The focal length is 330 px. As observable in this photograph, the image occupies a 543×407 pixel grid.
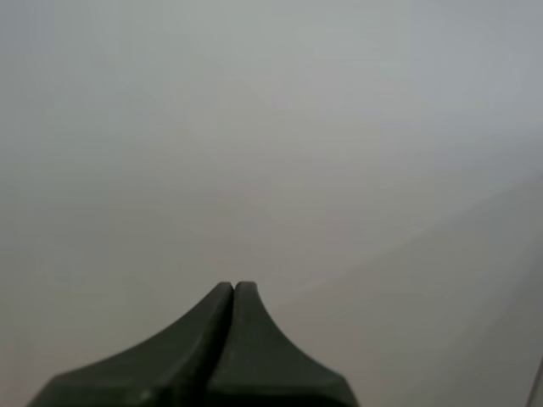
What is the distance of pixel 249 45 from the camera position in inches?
16.67

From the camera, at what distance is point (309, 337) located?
0.519 meters

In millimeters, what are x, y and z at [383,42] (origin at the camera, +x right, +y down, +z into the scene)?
(139, -208, 413)

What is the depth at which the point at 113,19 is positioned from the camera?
42.6 cm

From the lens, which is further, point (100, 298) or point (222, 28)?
point (100, 298)

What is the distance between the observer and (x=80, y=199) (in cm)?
48.6

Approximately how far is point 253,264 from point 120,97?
11.83 inches

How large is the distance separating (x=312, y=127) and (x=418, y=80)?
0.147m

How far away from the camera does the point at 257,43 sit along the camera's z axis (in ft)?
1.386

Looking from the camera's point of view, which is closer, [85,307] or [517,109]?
[517,109]

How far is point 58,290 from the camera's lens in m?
0.525

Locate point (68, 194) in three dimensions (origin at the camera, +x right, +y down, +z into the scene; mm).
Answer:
(-306, -18, 485)

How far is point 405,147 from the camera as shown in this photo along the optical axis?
0.442 m

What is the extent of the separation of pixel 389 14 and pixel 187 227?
0.391 m

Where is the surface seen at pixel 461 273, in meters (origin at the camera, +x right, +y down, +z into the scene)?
(0.275, 0.097, 0.477)

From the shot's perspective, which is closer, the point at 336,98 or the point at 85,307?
the point at 336,98

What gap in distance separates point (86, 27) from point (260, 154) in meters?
0.283

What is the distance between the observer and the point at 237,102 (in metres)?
0.441

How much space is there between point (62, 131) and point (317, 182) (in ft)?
1.213

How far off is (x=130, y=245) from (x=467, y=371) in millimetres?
563

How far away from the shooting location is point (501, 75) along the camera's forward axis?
16.25 inches
